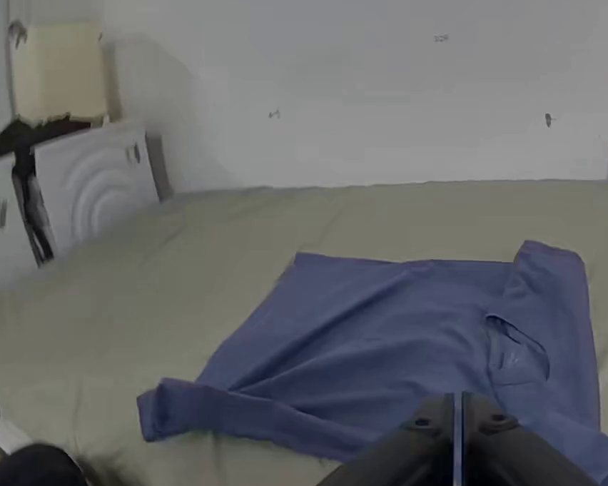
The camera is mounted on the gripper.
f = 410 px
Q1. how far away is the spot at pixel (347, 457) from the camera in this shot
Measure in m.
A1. approx. 0.351 meters

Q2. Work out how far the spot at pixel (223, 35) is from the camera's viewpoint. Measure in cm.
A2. approx. 148.3 centimeters

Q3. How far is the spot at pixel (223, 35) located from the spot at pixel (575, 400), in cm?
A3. approx. 163.1 centimeters

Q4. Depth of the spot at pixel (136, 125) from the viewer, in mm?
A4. approx. 1622 millimeters

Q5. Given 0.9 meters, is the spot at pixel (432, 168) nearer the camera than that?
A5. no

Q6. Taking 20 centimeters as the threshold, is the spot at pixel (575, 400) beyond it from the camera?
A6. yes

